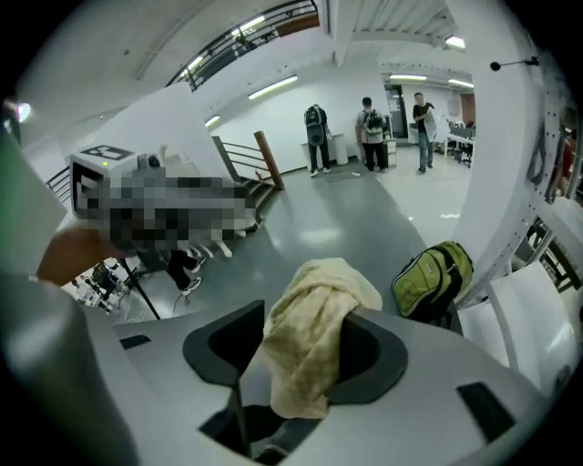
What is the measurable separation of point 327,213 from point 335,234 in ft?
1.365

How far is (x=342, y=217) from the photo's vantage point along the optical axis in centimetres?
147.0

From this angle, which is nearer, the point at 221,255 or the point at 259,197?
the point at 221,255

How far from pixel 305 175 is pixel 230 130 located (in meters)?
2.527

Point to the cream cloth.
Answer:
(313, 342)

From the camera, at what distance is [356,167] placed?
268.9cm

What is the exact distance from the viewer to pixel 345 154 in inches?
112.34

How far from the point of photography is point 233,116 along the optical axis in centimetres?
286.9

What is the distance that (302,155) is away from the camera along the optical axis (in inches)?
132.59

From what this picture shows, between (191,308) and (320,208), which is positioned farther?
(320,208)

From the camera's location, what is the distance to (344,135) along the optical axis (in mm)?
2847

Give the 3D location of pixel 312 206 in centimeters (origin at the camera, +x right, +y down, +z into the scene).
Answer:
(27.4, -39.3, 188.2)

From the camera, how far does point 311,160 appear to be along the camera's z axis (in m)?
2.673

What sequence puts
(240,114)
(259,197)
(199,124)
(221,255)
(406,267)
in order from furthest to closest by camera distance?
(240,114), (259,197), (221,255), (199,124), (406,267)

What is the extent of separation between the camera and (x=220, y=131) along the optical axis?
10.234 ft

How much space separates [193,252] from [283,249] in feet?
4.622

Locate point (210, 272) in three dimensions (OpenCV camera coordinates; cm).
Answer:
(-95.6, 44.5, 143.2)

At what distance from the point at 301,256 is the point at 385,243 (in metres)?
0.740
